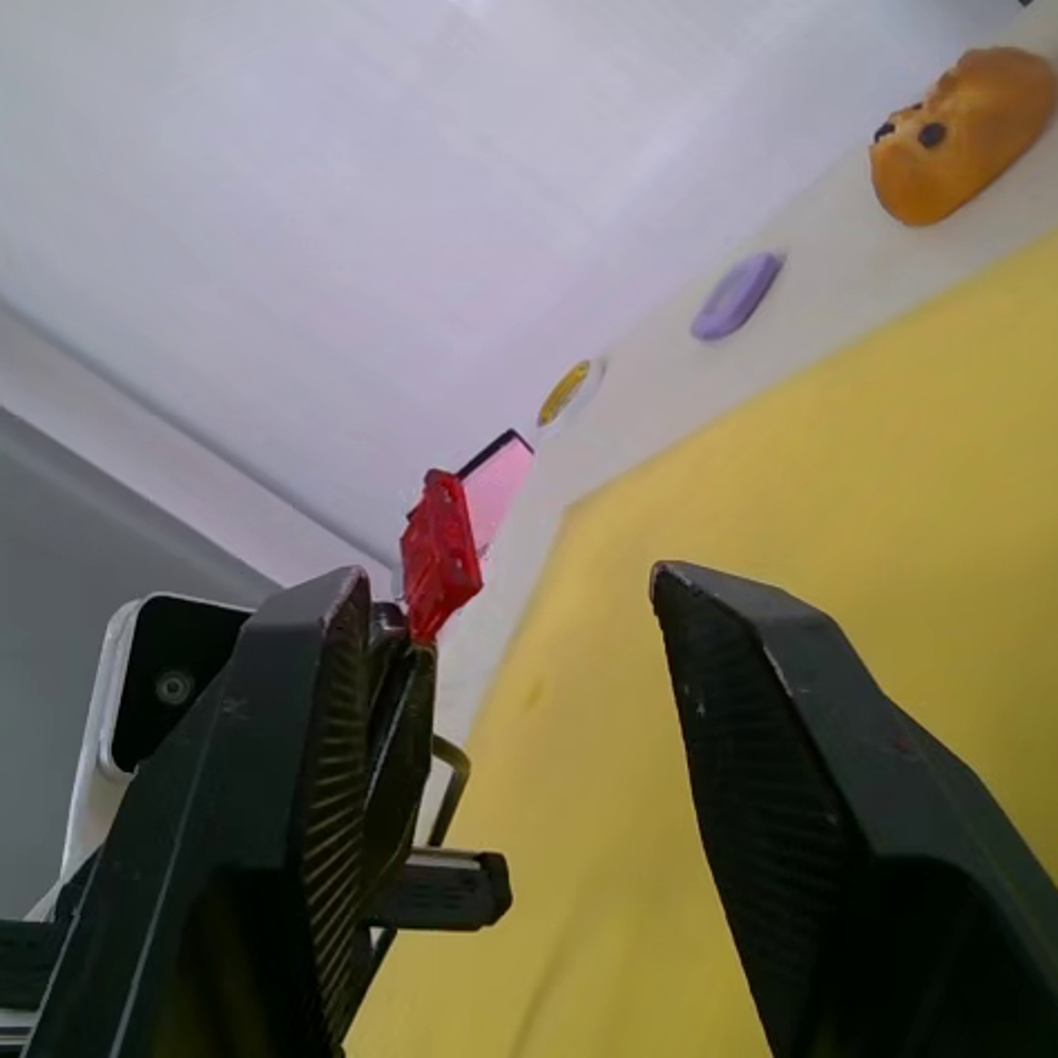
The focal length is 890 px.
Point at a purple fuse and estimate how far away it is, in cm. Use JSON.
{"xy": [733, 300], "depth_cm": 63.4}
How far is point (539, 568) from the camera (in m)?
0.641
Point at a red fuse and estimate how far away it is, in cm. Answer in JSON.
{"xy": [456, 550], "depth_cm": 11.6}
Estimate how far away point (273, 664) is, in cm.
7.2
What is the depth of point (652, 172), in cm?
87.7
